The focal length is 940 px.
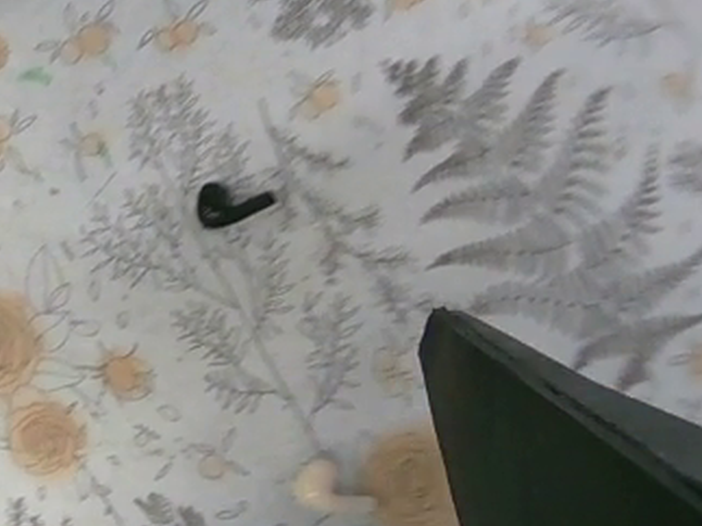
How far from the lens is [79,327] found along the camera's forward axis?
1.153 ft

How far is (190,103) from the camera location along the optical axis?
14.41 inches

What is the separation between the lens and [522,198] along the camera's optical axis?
0.39 metres

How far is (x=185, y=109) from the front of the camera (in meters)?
0.36

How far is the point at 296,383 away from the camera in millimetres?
366

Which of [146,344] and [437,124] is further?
[437,124]

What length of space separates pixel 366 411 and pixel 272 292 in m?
0.06

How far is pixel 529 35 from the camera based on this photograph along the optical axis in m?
0.39

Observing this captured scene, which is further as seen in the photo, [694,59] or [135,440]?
[694,59]

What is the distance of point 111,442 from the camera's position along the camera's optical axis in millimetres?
351

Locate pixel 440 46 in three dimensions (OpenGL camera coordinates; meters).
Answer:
(0.034, 0.087, -0.387)

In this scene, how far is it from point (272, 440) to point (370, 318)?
2.36 inches

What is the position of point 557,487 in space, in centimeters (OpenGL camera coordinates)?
(2.1, -2.4, -10.8)

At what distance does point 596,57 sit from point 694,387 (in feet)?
0.44

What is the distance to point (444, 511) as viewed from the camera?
14.68 inches

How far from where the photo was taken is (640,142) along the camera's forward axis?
39.9cm

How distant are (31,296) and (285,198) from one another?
4.18 inches

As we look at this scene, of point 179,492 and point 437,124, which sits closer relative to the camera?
point 179,492

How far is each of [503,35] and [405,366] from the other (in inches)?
5.43

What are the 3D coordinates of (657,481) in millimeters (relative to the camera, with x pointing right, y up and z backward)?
(25, -19, -88)

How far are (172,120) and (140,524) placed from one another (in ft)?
0.51
